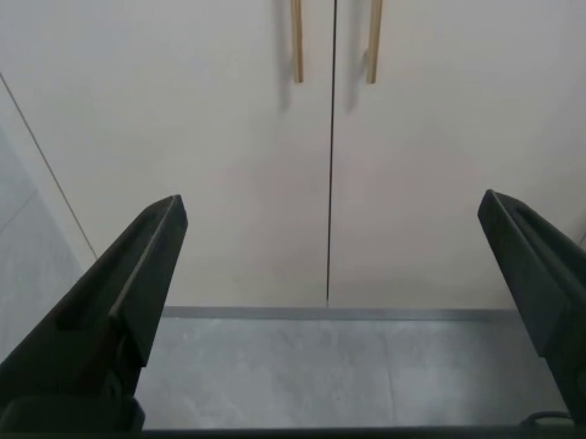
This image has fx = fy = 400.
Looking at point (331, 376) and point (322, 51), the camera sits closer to point (322, 51).
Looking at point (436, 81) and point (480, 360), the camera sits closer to point (436, 81).
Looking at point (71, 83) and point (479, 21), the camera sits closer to point (479, 21).
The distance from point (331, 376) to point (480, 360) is 313 mm.
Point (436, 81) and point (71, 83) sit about 442 mm from each other.
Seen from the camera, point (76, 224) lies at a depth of 645 mm.
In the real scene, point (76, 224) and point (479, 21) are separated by 638 mm, point to point.
